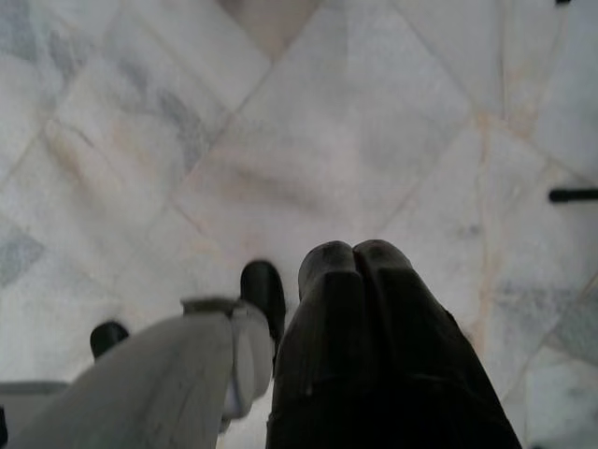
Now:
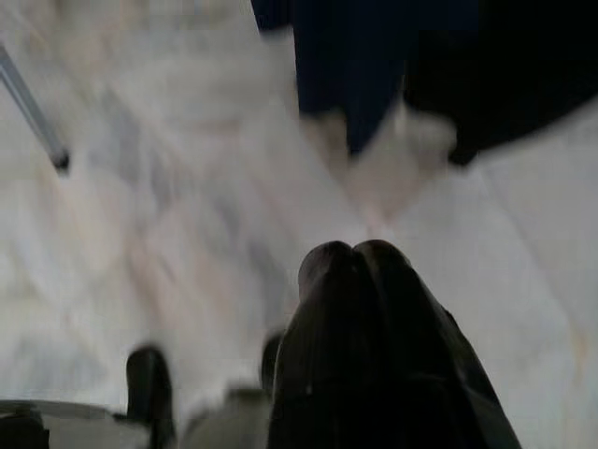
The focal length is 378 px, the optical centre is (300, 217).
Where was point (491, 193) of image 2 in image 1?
[383, 3]
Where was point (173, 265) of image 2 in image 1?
[89, 131]
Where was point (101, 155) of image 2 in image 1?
out of view
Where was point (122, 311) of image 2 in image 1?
[48, 187]
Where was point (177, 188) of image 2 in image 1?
[78, 56]
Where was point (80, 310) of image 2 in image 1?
[5, 194]
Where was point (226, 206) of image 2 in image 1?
[130, 64]
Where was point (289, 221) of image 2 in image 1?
[194, 66]
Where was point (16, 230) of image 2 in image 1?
out of view
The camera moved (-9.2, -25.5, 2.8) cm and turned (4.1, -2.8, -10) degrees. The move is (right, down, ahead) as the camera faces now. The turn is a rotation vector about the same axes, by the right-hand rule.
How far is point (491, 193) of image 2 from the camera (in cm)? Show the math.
Match in image 1: (383, 3)
Lens distortion: small
With the camera's turn undone = (383, 3) rotated by (-4.1, 2.8, 10) degrees = (432, 53)
Shift in y = 53 - 193 = -140 px
Pixels from centre = 53 - 217 = -164 px
Depth = (focal length * move down - pixels from centre * move ahead) / shift = (378 * (-25.5) - (-164) * 2.8) / (-140) = (-9639 - (-459.2)) / (-140) = -9179.8 / (-140) = 65.6 cm
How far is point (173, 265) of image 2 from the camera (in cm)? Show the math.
Match in image 1: (89, 131)
Lens distortion: small
With the camera's turn undone = (89, 131) rotated by (-4.1, 2.8, 10) degrees = (131, 129)
Shift in y = 129 - 265 = -136 px
Pixels from centre = 129 - 217 = -88 px
Depth = (focal length * move down - pixels from centre * move ahead) / shift = (378 * (-25.5) - (-88) * 2.8) / (-136) = (-9639 - (-246.4)) / (-136) = -9392.6 / (-136) = 69.1 cm
